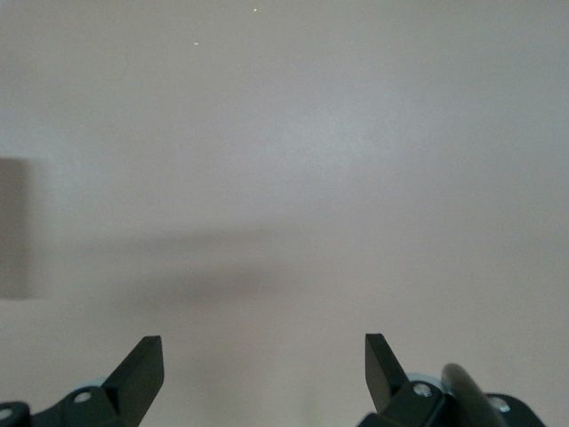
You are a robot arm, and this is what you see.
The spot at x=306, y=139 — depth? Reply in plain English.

The camera is 23.6 in from the spot at x=306, y=139.

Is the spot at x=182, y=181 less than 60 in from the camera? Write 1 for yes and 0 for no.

1

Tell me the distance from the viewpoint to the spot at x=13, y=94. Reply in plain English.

The depth is 22.9 in.

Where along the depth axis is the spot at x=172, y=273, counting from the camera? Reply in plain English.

That's 24.3 in.

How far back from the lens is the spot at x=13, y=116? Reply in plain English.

23.1 in, roughly.

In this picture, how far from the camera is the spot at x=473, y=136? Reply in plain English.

Estimated at 23.8 in.

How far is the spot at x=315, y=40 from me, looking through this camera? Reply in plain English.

Maybe 22.9 in.

